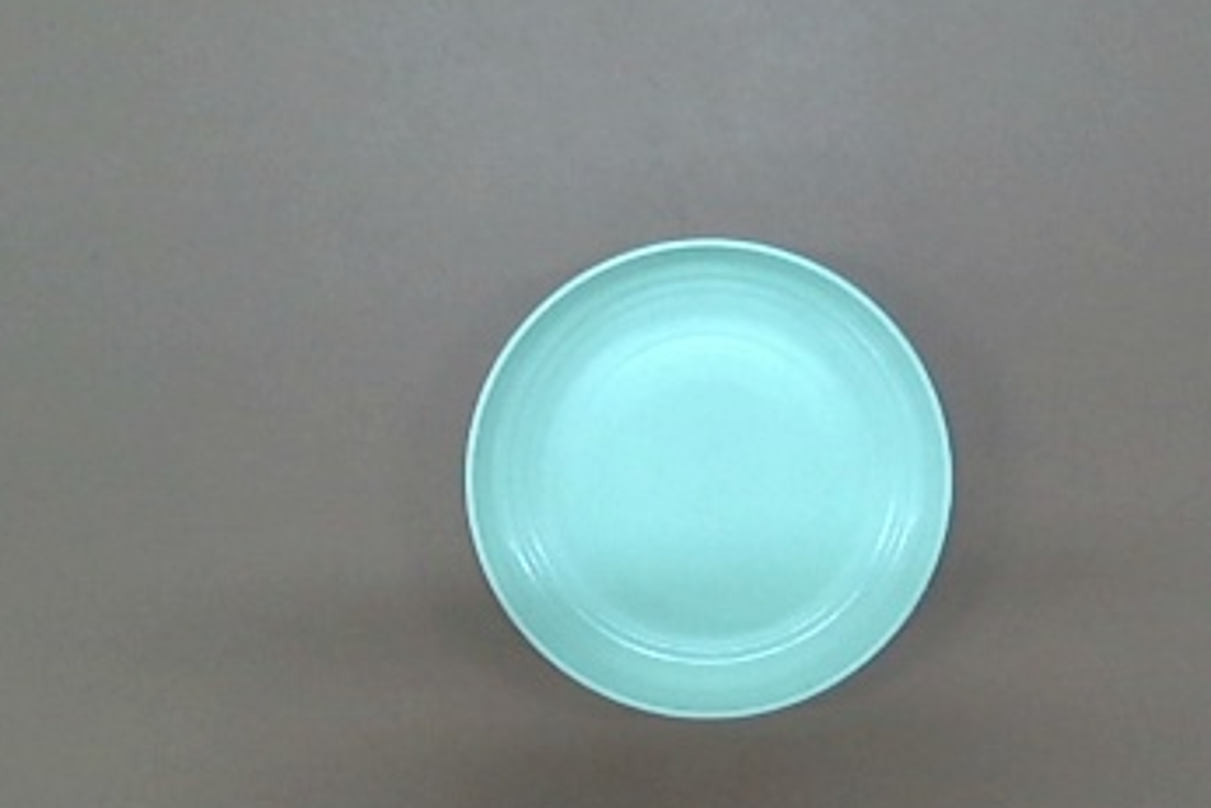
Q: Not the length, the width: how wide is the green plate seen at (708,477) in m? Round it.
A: Probably around 0.20 m.
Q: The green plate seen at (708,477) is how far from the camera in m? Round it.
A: Maybe 0.57 m.
